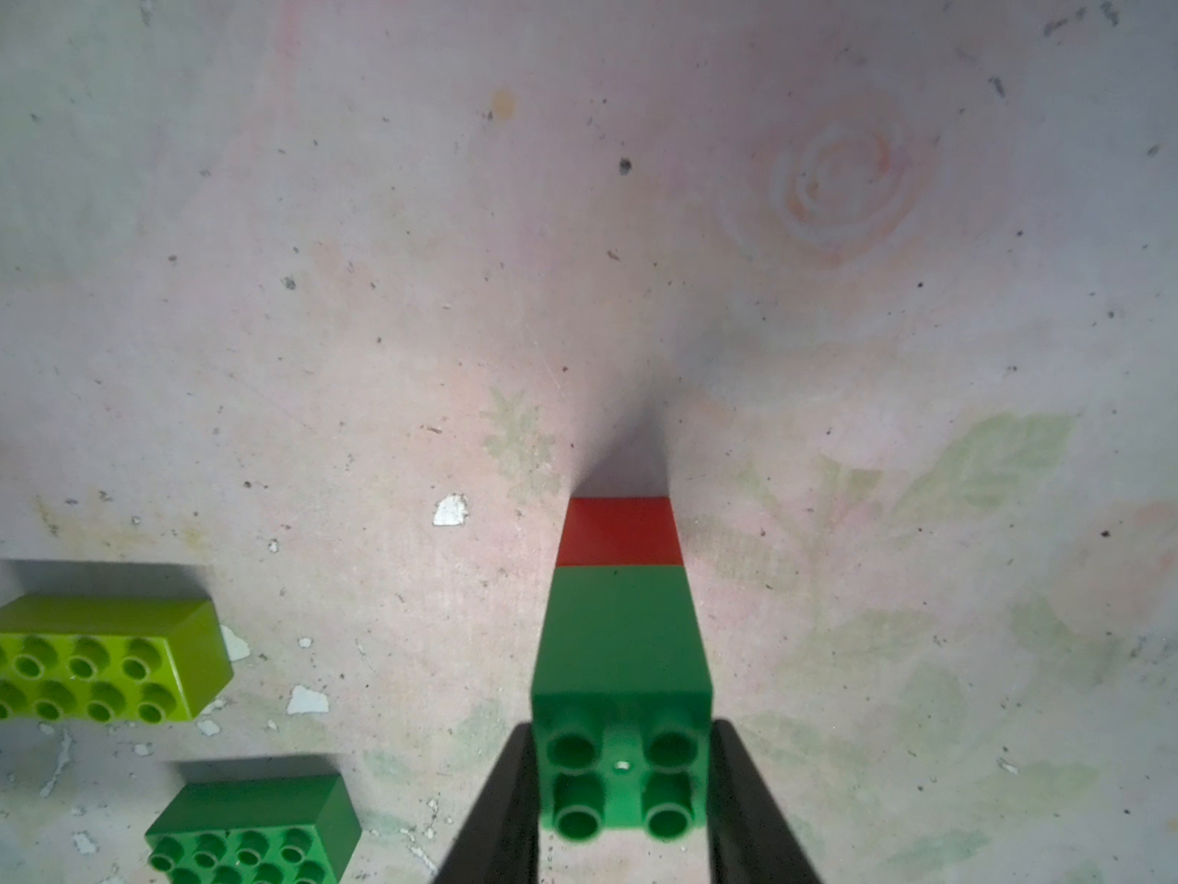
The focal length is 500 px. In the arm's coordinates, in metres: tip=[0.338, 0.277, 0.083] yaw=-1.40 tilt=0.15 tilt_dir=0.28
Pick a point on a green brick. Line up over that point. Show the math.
Green brick: at (621, 650)
Going straight down, the gripper lands at: (615, 739)
Offset right in the picture ≈ 0.001 m
Offset up in the picture ≈ 0.017 m
Picture right, in the arm's axes = (cos(yaw), sin(yaw)) = (cos(-1.40), sin(-1.40)) = (0.170, -0.985)
Picture up, in the arm's axes = (-sin(yaw), cos(yaw)) = (0.985, 0.170)
Move = offset right * picture right + offset up * picture up = 0.001 * (0.170, -0.985) + 0.017 * (0.985, 0.170) = (0.017, 0.002) m
Target = tip + move = (0.338, 0.277) + (0.017, 0.002) = (0.355, 0.279) m
Length of the move = sqrt(0.017^2 + 0.002^2) = 0.017 m
Already lined up (within 0.02 m)? 0.017 < 0.02, so yes
